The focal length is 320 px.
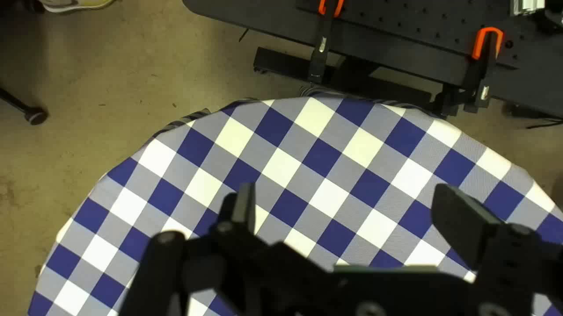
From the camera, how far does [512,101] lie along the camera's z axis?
0.44m

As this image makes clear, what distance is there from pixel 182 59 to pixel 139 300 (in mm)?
1300

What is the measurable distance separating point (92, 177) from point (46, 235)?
0.33 m

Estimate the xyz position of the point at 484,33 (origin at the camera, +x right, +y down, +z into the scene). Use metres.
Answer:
(0.264, -0.165, 0.424)

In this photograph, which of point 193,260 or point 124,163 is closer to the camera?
point 193,260

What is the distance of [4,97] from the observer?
1.21 m

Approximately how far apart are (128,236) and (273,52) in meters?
0.85

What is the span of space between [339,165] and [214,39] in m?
0.98

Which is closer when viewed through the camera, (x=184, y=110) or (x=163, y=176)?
(x=163, y=176)

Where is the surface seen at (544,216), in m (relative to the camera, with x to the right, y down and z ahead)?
(0.366, 0.081, 0.453)

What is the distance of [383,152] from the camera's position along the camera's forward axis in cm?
45.7

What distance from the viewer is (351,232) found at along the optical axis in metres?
0.47

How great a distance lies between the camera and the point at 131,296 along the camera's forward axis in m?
0.08

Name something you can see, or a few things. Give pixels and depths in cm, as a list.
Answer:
- cloth (283,167): 46.7 cm

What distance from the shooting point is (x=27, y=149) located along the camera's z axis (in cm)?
131.9

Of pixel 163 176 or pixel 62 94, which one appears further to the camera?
pixel 62 94

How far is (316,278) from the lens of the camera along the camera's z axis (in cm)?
8.5

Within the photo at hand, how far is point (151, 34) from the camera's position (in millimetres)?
1257
